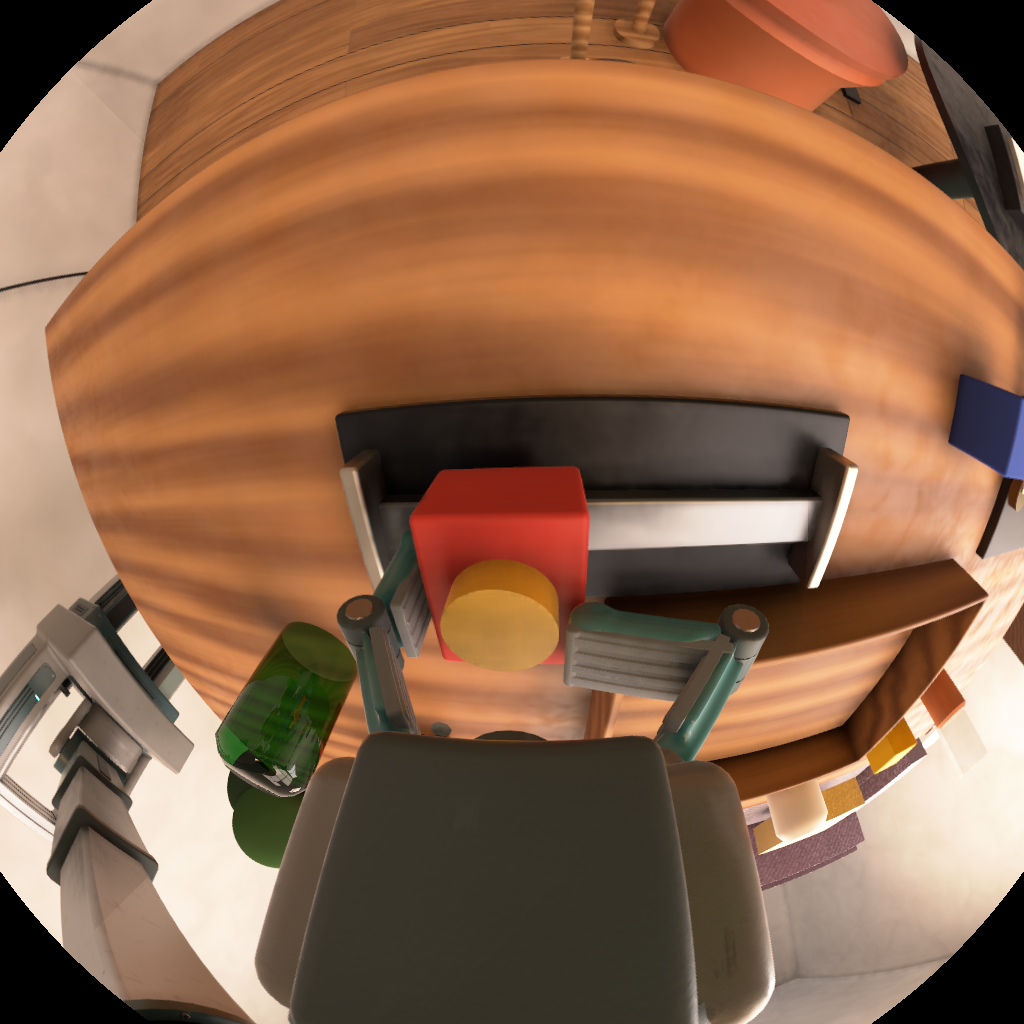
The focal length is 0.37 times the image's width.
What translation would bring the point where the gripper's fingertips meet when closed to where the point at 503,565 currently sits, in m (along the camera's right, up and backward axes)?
(-0.008, 0.007, 0.042)

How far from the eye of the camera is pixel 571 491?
98mm

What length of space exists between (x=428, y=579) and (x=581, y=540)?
42 millimetres

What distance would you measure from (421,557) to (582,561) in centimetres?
4.2

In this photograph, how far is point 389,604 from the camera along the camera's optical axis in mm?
108

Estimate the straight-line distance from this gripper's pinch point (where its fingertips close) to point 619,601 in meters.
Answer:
0.060

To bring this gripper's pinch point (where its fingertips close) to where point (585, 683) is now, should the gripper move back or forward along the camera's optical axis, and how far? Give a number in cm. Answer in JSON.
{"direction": "back", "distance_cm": 3.7}

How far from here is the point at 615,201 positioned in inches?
3.80

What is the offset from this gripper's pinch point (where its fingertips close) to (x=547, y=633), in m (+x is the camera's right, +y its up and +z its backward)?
(0.002, -0.010, 0.045)

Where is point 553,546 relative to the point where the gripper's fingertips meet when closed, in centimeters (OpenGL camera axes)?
(0.4, 1.1, 4.3)

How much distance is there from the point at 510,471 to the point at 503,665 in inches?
2.23

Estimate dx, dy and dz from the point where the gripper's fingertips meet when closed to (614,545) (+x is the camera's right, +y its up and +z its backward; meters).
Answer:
(0.032, 0.007, -0.003)

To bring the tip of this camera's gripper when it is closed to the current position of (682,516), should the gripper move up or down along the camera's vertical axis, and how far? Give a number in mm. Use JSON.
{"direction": "up", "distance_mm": 18}

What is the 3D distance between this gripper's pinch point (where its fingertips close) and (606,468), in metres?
0.046

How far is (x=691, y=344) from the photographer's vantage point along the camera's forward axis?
0.119 meters

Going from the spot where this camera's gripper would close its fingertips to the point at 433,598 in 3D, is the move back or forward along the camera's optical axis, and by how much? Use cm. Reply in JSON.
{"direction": "back", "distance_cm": 3.2}

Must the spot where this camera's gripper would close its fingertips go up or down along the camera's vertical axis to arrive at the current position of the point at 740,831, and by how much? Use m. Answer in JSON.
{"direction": "down", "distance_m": 0.025}

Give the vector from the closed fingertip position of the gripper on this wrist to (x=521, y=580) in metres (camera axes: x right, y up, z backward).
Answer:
(-0.004, 0.004, 0.046)

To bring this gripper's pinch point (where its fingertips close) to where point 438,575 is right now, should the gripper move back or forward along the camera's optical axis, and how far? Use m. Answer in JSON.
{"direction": "back", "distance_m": 0.036}

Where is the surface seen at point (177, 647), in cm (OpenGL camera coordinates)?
(-34.8, -14.1, -26.5)
